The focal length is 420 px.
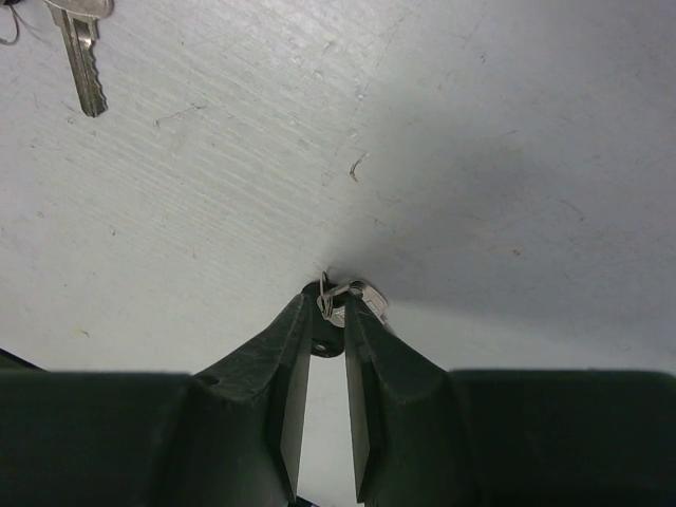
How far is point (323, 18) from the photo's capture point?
0.10 meters

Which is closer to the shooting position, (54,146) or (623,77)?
(623,77)

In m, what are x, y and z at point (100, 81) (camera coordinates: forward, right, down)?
(0.127, -0.073, -0.053)

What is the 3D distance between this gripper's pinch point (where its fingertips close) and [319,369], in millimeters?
68

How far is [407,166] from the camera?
4.59 inches

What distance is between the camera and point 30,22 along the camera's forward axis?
120 mm

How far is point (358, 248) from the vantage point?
0.469 ft

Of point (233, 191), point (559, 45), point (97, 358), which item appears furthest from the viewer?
point (97, 358)

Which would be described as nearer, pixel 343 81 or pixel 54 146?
pixel 343 81

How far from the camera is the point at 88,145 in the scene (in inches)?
5.79

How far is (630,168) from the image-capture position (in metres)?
0.10

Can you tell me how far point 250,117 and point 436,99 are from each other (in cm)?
5.3

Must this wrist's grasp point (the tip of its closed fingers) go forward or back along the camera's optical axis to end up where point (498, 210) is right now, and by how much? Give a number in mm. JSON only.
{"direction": "back", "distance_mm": 32}

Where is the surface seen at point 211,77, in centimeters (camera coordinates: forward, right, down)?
(11.6, -3.5, -4.9)

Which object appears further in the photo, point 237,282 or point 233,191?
point 237,282

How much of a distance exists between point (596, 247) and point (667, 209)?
1.9cm

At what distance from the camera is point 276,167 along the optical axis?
13.0 centimetres

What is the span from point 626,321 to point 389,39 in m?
0.11

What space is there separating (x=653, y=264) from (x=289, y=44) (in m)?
0.12

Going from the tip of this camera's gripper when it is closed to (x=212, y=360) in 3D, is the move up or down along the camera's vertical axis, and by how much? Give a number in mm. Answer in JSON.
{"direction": "down", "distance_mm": 42}

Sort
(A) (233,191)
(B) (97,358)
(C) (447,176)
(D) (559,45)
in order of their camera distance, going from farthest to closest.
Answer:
(B) (97,358) > (A) (233,191) > (C) (447,176) > (D) (559,45)

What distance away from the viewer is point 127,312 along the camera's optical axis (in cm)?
22.3

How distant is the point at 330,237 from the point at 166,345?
145 millimetres

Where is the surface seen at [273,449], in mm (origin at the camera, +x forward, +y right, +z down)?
(61, -9, 29)

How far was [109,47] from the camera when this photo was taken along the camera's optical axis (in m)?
0.12

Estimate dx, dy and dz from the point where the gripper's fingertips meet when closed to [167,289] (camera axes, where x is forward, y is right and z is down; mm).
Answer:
(46, -76, -1)
